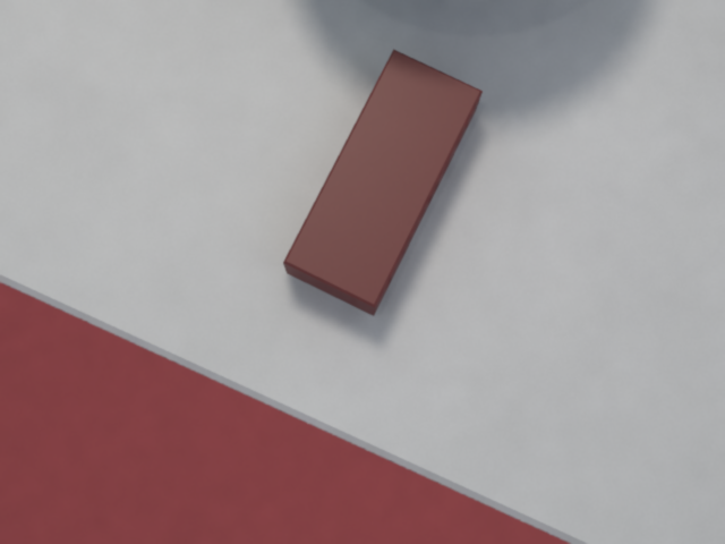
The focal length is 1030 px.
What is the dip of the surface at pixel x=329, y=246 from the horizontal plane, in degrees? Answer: Approx. 0°
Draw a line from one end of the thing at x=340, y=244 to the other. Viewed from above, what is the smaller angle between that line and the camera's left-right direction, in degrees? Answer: Approx. 64°
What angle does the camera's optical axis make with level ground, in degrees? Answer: Approx. 80°
